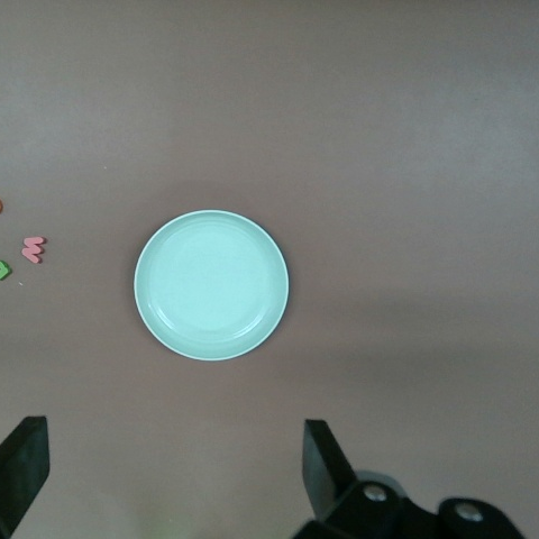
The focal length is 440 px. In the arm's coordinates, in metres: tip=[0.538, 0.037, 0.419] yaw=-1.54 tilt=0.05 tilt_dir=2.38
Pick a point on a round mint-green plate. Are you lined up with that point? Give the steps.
Round mint-green plate: at (211, 272)
Where the gripper would land: (209, 267)
Error right in the image ≈ 0.004 m
Error up in the image ≈ -0.006 m
Image right, in the arm's axes = (cos(yaw), sin(yaw)) = (cos(-1.54), sin(-1.54)) = (0.031, -1.000)
Image up, in the arm's axes = (-sin(yaw), cos(yaw)) = (1.000, 0.031)
Move = error right * image right + error up * image up = 0.004 * (0.031, -1.000) + (-0.006) * (1.000, 0.031) = (-0.006, -0.004) m
New position = tip + move = (0.538, 0.037) + (-0.006, -0.004) = (0.532, 0.033) m
Length of the move = sqrt((-0.006)^2 + (-0.004)^2) = 0.007 m
Lined up (within 0.02 m)? 0.007 < 0.02, so yes
